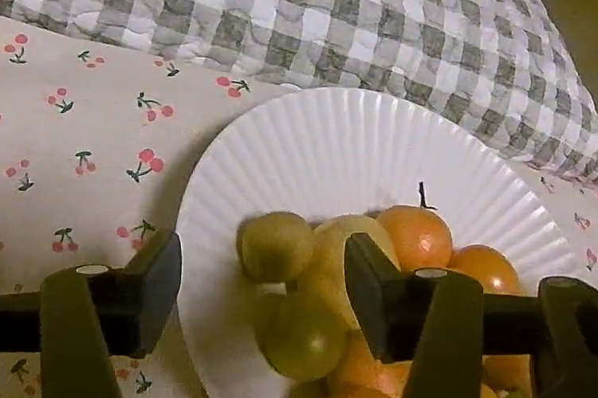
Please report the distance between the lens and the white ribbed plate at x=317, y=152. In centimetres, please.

26.4 cm

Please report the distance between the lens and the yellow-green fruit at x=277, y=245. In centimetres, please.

20.5 cm

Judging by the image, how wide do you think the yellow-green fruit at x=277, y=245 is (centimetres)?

2.7 cm

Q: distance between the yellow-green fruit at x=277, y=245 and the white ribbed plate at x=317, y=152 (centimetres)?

6.8 cm

